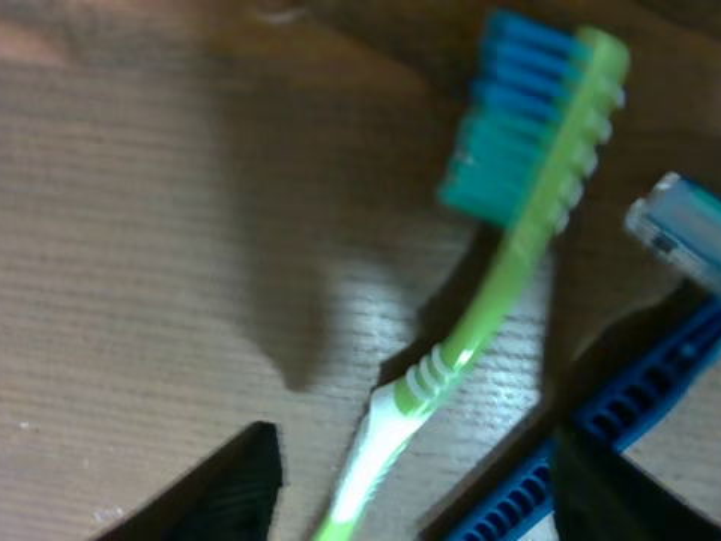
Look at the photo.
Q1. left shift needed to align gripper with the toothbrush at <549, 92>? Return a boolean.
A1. false

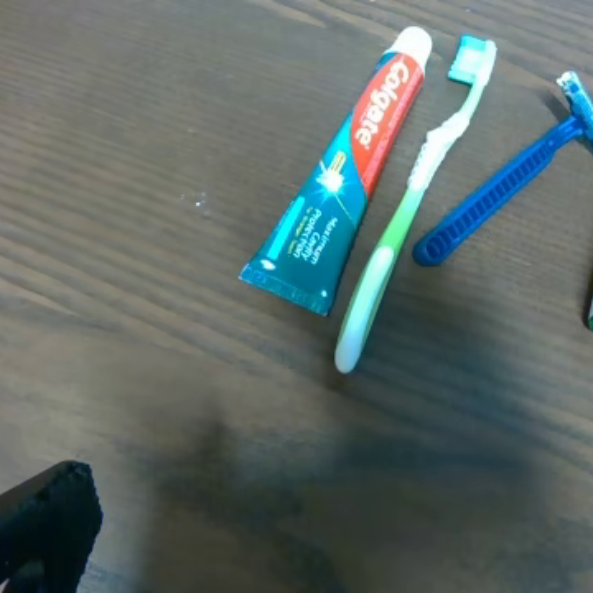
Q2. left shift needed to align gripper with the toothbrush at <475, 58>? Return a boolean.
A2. false

